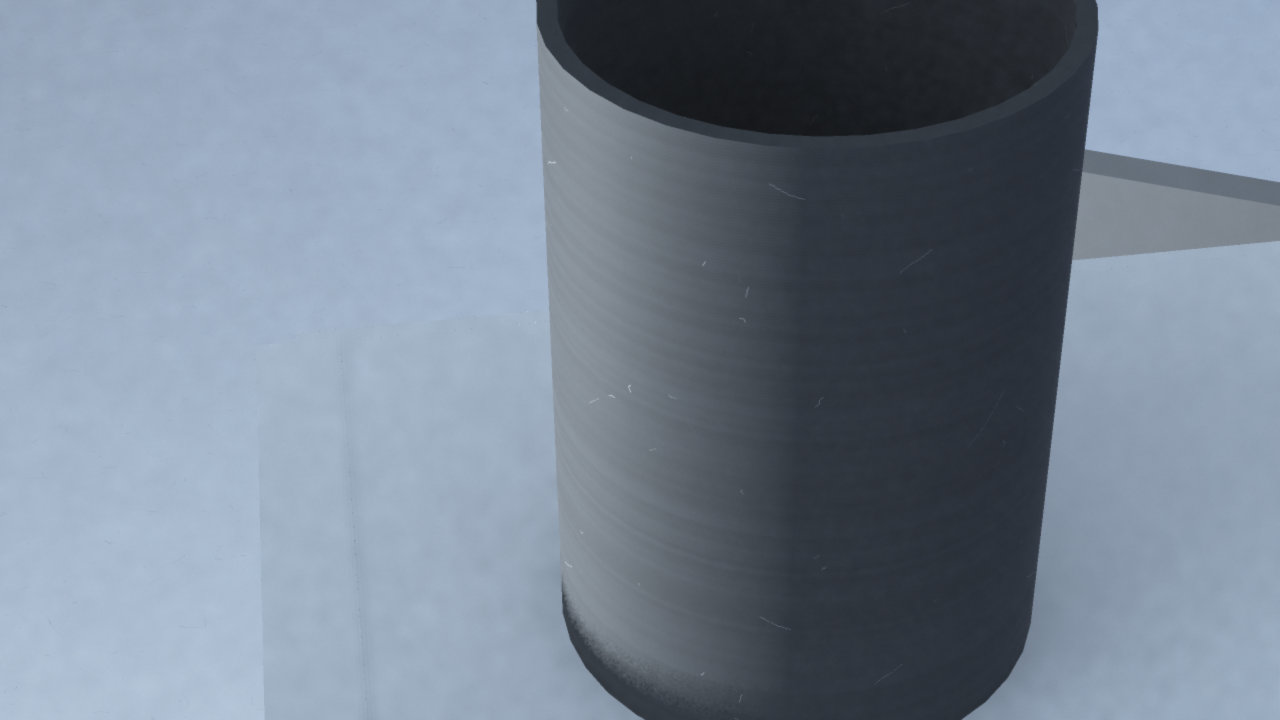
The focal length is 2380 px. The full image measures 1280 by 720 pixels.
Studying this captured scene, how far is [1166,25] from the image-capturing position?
3014mm

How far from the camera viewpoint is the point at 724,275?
0.32 m

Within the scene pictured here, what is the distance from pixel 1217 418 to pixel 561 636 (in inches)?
5.26

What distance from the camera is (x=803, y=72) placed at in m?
0.39

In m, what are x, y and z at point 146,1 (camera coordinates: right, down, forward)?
(-0.644, -0.468, 3.103)

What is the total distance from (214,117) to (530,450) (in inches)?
98.17

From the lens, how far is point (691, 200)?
31.7 centimetres

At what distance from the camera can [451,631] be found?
39.9 cm

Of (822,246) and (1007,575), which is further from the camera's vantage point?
(1007,575)

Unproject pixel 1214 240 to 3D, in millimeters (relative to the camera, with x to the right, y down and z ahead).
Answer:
(262, -55, 1086)

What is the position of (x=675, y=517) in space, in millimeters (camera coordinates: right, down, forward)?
(5, 23, 352)

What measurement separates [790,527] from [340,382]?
0.14 metres

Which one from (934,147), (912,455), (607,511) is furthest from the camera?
(607,511)

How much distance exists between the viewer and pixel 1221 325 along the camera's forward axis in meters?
0.47

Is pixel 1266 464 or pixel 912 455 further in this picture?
pixel 1266 464

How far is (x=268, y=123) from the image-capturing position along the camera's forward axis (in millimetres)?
2849

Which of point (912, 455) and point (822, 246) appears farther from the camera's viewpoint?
point (912, 455)

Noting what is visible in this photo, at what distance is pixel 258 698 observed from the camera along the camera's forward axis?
2066 mm

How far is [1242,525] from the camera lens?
1.371 feet

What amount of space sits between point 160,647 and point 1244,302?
175.6 cm

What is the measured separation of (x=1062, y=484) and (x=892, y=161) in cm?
13.5

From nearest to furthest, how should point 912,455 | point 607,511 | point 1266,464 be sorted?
point 912,455 → point 607,511 → point 1266,464

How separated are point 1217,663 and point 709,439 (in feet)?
0.35
